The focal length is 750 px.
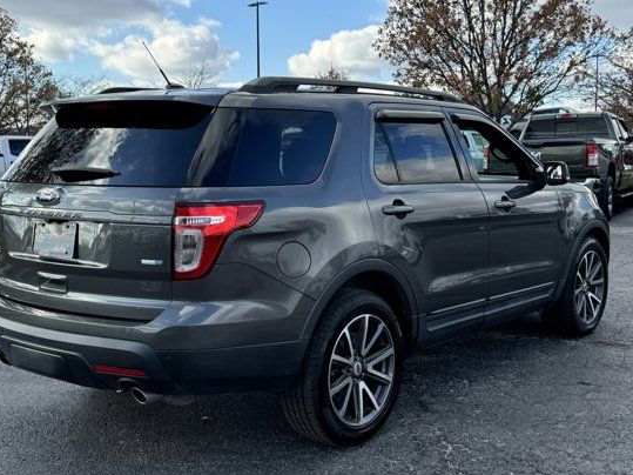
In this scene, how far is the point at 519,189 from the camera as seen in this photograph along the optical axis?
495 centimetres

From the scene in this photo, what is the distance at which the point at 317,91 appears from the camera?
3933 mm

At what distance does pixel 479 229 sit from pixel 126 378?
231cm

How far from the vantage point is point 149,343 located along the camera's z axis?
3.11 meters

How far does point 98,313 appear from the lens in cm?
326

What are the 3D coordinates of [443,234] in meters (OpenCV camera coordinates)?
(0.71, -0.02, 4.19)

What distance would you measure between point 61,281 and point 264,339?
0.98m

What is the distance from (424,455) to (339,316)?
786 mm

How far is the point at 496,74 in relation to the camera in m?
21.9

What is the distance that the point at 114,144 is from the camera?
344cm

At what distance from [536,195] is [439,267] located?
1.30 m

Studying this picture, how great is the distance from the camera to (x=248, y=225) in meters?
3.19

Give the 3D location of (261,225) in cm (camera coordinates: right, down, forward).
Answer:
(-24, -5, 323)

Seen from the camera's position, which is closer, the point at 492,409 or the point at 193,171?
the point at 193,171

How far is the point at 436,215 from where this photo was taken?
13.6 feet

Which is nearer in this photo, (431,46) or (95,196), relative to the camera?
(95,196)

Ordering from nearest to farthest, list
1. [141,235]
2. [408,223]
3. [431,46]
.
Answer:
1. [141,235]
2. [408,223]
3. [431,46]

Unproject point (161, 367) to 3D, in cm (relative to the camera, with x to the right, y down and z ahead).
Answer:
(-65, 55, 313)

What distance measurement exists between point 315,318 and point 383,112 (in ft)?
4.22

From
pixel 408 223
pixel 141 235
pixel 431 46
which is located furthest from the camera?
pixel 431 46

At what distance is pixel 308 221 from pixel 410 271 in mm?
816

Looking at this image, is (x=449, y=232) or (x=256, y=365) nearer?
(x=256, y=365)

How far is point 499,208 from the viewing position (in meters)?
4.67
